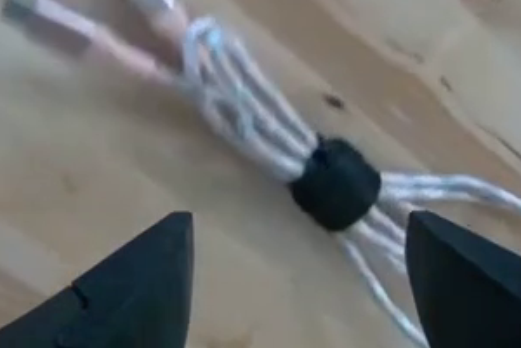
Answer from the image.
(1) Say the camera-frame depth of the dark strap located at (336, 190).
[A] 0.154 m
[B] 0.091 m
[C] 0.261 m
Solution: [A]
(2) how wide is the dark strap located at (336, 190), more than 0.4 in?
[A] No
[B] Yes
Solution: [B]
